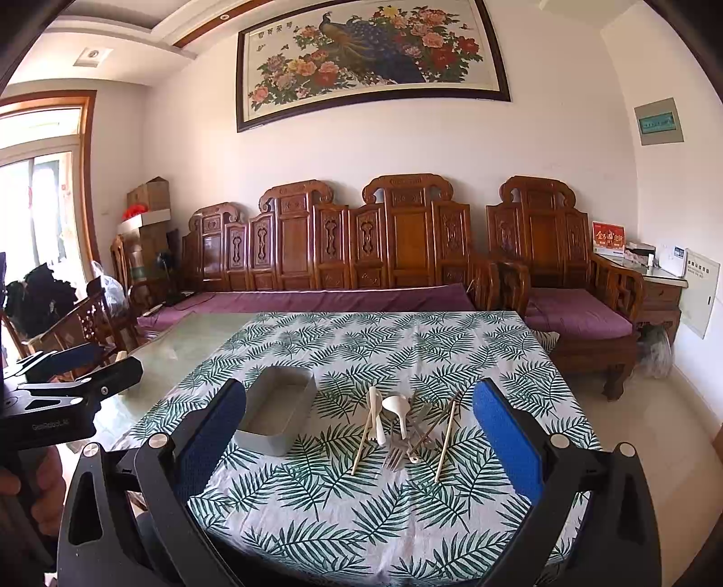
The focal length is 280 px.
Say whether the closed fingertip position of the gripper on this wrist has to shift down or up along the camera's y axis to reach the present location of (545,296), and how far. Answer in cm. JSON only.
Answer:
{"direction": "up", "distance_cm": 8.0}

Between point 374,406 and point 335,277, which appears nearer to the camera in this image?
point 374,406

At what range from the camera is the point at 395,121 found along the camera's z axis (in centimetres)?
139.0

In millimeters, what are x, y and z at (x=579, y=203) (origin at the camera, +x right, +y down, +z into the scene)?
(1373, -632, 1252)

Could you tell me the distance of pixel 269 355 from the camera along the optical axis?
0.753 metres

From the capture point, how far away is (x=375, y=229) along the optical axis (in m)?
1.564

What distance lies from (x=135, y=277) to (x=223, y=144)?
1.211m

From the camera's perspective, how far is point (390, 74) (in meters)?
1.255

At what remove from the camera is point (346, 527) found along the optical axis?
0.940ft

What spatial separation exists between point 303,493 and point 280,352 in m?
0.463

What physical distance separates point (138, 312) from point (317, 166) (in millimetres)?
1593

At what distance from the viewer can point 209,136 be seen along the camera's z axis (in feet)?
5.324

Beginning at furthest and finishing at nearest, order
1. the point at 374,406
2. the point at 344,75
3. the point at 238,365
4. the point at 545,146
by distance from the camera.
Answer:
the point at 344,75 → the point at 545,146 → the point at 238,365 → the point at 374,406

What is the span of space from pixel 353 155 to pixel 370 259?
0.657 m

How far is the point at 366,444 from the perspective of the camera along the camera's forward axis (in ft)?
1.440

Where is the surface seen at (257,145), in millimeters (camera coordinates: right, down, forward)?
(-705, -1096, 1597)

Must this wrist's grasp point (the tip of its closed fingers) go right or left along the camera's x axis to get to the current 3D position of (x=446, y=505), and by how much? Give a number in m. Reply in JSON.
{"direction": "right", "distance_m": 0.121}

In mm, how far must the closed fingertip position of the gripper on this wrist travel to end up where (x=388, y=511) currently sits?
311

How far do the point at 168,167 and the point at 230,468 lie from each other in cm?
248.3

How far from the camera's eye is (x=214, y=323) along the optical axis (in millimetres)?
1003

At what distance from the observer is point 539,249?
52.91 inches

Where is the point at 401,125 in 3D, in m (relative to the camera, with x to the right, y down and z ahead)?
(0.249, -1.064, 1.391)

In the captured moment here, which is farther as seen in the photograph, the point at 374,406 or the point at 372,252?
the point at 372,252

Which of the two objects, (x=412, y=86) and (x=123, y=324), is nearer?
(x=412, y=86)

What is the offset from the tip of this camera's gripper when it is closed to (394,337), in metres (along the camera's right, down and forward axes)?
(0.099, 0.058, 0.662)

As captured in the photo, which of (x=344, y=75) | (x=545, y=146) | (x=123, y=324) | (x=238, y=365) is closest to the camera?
(x=238, y=365)

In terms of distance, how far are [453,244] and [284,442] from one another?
136.7cm
